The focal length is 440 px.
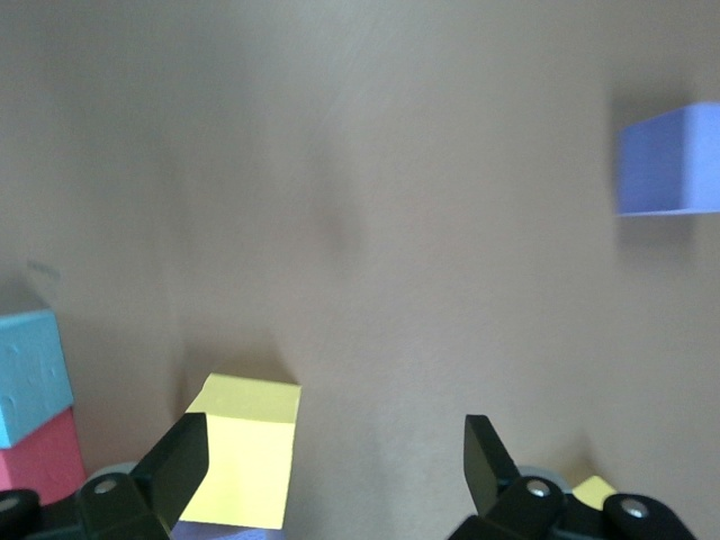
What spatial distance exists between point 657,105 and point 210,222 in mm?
312

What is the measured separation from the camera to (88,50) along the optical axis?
25.7 cm

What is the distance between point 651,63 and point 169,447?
0.362 meters

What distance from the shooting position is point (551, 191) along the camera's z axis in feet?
0.972

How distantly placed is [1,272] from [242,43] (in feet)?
0.668

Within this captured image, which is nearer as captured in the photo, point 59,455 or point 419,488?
point 59,455

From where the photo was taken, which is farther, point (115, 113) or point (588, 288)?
point (588, 288)

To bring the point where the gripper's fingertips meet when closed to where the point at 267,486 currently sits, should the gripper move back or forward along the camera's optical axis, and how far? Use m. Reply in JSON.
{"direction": "forward", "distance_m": 0.058}

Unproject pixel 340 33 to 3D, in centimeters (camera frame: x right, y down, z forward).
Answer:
(-1.5, -15.2, 27.2)

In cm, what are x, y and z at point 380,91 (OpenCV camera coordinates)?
(1.1, -11.7, 27.8)

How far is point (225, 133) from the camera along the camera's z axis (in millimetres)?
270

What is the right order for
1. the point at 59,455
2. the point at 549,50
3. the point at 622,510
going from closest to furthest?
the point at 622,510, the point at 59,455, the point at 549,50

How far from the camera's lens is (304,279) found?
11.17 inches

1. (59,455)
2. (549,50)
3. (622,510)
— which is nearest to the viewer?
(622,510)

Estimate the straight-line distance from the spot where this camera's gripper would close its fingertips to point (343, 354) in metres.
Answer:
0.127

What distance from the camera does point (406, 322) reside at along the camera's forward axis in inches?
11.56

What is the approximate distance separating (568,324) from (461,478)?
5.24 inches

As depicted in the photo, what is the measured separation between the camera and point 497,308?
0.983 ft

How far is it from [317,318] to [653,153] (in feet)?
0.781

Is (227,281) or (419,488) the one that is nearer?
(227,281)

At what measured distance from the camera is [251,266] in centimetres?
27.9

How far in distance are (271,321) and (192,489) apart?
0.151 metres

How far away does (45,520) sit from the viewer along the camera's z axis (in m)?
0.100

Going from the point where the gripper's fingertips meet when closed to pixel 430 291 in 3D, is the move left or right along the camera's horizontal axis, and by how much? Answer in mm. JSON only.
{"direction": "right", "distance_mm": 55}

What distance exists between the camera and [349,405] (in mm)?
295

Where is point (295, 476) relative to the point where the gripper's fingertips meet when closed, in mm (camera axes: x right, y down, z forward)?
(-36, 75, 131)

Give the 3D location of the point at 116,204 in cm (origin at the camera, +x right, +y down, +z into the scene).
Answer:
(-15.3, -4.4, 26.7)
